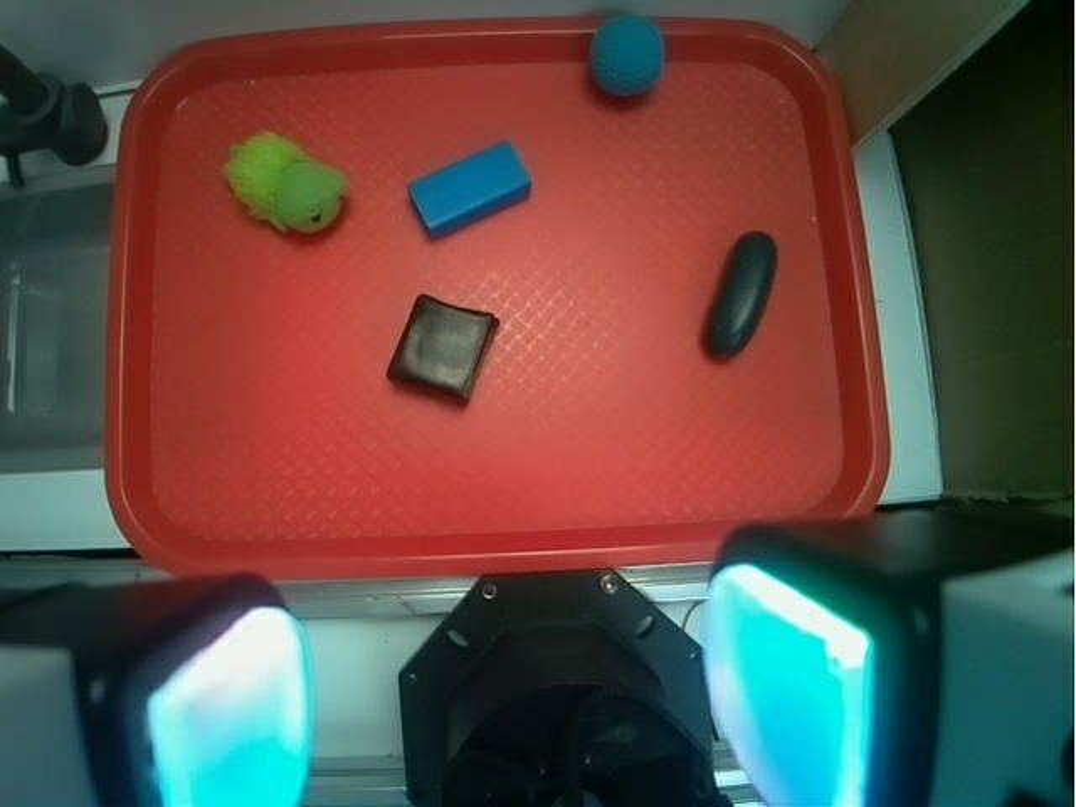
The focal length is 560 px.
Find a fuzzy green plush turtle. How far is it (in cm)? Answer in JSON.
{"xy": [290, 192], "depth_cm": 26.5}
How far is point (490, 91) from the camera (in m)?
0.30
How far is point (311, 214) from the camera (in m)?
0.27
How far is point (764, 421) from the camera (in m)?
0.29
